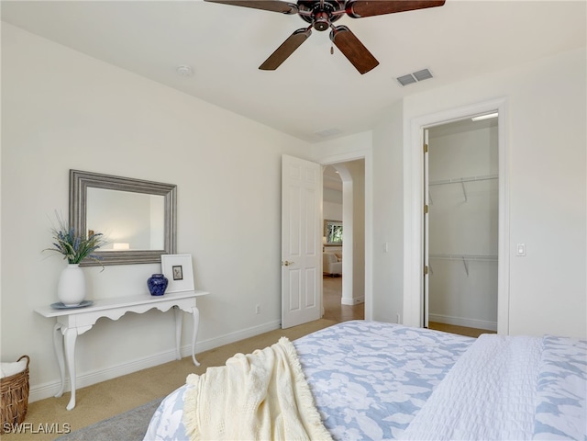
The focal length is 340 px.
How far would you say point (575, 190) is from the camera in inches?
107

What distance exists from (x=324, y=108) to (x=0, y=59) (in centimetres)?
284

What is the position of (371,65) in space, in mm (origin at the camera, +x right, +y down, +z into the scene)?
(536, -1056, 2301)

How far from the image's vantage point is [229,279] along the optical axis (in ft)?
12.8

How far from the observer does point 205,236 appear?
3666mm

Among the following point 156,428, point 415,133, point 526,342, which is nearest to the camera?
point 156,428

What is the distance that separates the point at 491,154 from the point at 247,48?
3.42 m

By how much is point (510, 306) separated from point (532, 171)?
1187 millimetres

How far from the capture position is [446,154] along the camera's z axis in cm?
473

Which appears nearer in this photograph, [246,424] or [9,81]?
[246,424]

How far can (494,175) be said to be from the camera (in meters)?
4.29

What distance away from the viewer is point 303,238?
4.78m

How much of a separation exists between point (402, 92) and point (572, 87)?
4.57 ft

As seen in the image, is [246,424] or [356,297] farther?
[356,297]

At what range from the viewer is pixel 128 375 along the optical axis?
9.69 ft

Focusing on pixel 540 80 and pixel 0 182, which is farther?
pixel 540 80

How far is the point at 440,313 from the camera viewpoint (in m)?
4.74

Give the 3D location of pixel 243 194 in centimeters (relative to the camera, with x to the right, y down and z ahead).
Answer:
(-61, -32, 409)

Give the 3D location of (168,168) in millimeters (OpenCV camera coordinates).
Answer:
(-1246, -516, 3352)

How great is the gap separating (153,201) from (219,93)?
1.30 metres

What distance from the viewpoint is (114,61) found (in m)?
2.89

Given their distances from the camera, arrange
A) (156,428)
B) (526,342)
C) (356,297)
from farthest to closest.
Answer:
(356,297), (526,342), (156,428)

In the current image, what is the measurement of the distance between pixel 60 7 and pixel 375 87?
263 centimetres
